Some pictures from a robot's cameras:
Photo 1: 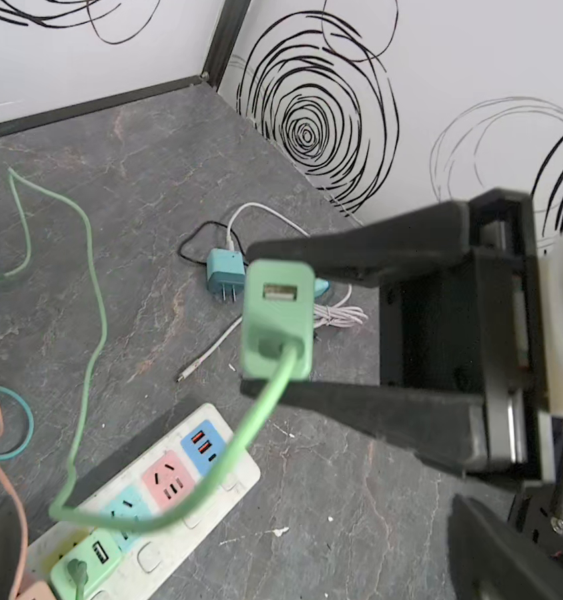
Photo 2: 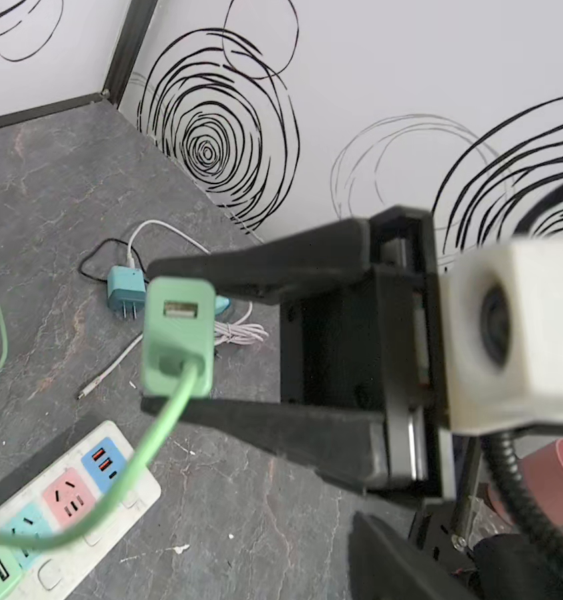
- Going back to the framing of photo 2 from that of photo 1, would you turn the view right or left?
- right
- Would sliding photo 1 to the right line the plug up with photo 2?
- no
